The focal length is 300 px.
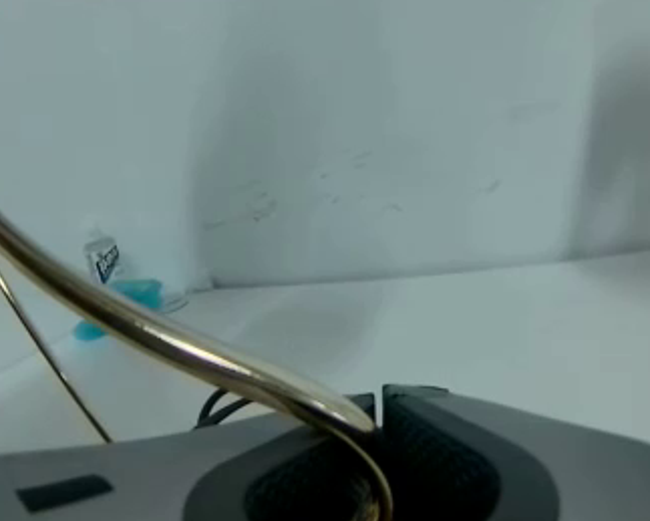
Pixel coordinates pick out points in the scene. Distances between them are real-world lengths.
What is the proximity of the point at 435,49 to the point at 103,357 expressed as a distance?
0.59 m

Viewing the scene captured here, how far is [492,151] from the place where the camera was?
0.30 m

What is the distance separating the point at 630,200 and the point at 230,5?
0.63m

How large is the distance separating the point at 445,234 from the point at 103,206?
2.287 ft

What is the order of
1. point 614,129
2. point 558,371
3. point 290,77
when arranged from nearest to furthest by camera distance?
1. point 558,371
2. point 614,129
3. point 290,77

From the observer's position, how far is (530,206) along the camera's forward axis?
302mm

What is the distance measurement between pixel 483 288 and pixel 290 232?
0.30 m

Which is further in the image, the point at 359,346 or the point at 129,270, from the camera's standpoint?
the point at 129,270

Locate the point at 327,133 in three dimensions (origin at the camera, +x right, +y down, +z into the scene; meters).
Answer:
(0.000, -0.171, 0.391)

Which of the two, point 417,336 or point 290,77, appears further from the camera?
point 290,77

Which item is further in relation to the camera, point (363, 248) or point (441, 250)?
point (363, 248)

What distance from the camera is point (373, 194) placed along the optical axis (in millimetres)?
391

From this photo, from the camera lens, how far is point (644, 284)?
7.49 inches

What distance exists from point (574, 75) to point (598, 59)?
0.04 meters

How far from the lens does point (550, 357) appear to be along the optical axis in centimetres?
17.3

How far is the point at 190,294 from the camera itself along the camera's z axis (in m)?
0.59

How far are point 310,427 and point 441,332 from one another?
0.20 metres

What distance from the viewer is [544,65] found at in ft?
0.79

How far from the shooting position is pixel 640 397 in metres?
0.11

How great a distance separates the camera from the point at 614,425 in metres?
0.11

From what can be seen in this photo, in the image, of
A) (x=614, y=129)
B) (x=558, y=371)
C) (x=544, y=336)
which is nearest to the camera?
(x=558, y=371)

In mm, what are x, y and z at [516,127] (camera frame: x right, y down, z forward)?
(212, -151, 280)

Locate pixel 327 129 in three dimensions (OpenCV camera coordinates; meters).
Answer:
(-0.001, -0.176, 0.389)
